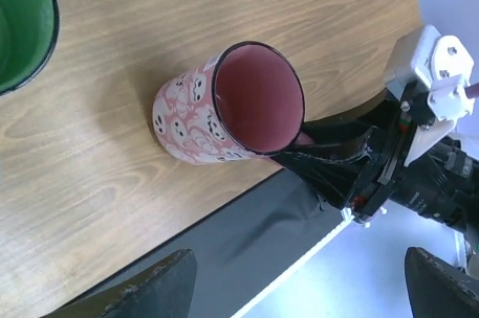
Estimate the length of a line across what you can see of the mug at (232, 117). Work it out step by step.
Real span ~ 7.6 cm
Edges: (203, 65), (255, 157)
Span in the image = sqrt((255 - 203)**2 + (157 - 65)**2) = 106 px
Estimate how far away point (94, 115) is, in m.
0.341
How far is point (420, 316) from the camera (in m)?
0.129
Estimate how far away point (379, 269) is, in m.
0.666
